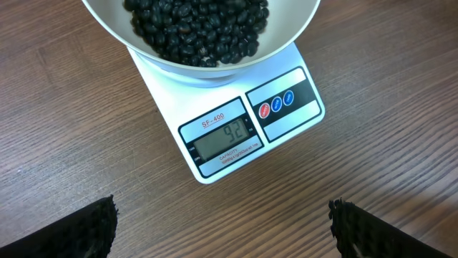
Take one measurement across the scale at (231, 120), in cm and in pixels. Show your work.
Actual span ≈ 15.0 cm
Opposite edges: (164, 118), (297, 49)
Span in the image = √((297 − 164)² + (118 − 49)²) = 150 px
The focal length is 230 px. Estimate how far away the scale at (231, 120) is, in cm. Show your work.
Distance = focal length × actual span ÷ span in the image = 230 × 15.0 ÷ 150 = 23.0 cm
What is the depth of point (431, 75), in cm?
28.9
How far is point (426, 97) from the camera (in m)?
0.286
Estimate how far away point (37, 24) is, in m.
0.224
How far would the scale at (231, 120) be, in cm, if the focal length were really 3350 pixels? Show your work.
Distance = focal length × actual span ÷ span in the image = 3350 × 15.0 ÷ 150 = 335.0 cm
